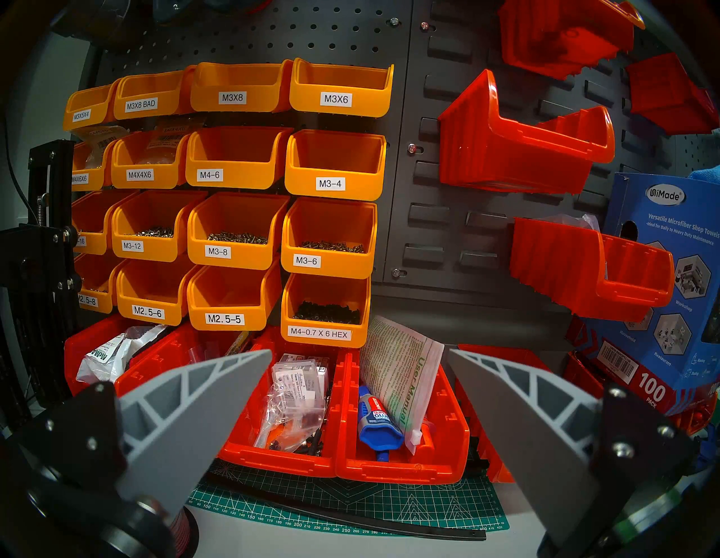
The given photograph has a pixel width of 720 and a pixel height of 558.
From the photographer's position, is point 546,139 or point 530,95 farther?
point 530,95

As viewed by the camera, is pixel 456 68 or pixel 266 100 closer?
pixel 266 100

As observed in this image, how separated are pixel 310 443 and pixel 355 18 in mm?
478

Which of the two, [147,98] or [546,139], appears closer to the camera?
[546,139]

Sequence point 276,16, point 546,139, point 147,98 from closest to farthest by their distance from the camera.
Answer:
point 546,139 → point 147,98 → point 276,16

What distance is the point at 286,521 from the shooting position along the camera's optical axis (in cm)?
24.4

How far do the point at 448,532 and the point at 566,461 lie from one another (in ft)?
0.982

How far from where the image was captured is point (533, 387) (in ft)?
0.231

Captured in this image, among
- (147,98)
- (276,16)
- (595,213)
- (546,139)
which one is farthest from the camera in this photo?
(595,213)

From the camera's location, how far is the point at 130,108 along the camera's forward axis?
0.752 feet

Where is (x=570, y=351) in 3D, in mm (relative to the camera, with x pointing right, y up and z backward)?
(291, -99, -341)

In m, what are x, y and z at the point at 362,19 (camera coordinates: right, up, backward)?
(0.004, 0.308, -0.274)

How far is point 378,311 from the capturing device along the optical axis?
369 mm

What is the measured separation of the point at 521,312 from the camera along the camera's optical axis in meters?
0.366

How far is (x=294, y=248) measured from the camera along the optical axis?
263 mm

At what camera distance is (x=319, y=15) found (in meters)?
0.273

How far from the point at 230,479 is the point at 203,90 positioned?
16.34 inches

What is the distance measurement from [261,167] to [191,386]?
0.713ft

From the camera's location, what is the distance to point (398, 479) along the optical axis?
0.204 meters

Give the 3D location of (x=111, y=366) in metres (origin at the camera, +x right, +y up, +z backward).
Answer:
(-0.244, -0.085, -0.227)

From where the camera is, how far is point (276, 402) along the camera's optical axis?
0.286 meters

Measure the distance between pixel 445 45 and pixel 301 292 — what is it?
344 mm

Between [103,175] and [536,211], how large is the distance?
0.514 metres
